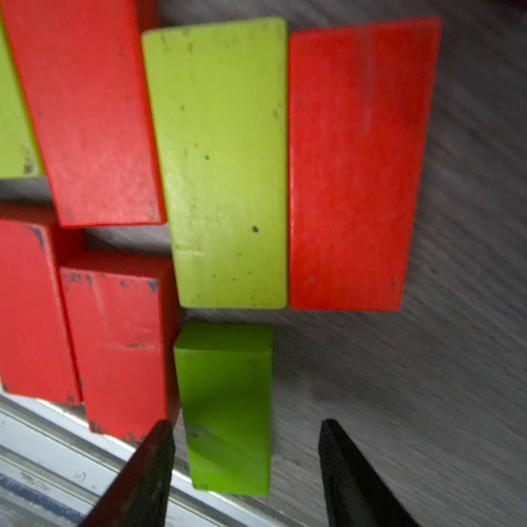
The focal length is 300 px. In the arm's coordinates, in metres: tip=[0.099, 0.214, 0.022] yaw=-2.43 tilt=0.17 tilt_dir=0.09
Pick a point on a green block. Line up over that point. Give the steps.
Green block: pixel (222, 379)
Where the gripper would land: (254, 432)
Gap right in the image ≈ -0.010 m
Gap up in the image ≈ 0.019 m
Image right, in the arm's axes = (cos(yaw), sin(yaw)) = (cos(-2.43), sin(-2.43)) = (-0.757, -0.653)
Image up, in the arm's axes = (-sin(yaw), cos(yaw)) = (0.653, -0.757)
Move = gap right × image right + gap up × image up = -0.010 × (-0.757, -0.653) + 0.019 × (0.653, -0.757) = (0.020, -0.008) m
Target = tip + move = (0.099, 0.214) + (0.020, -0.008) = (0.119, 0.206) m
Distance to move = √(0.020² + (-0.008)²) = 0.022 m
Already lined up (within 0.02 m)? 0.022 ≥ 0.02, so no
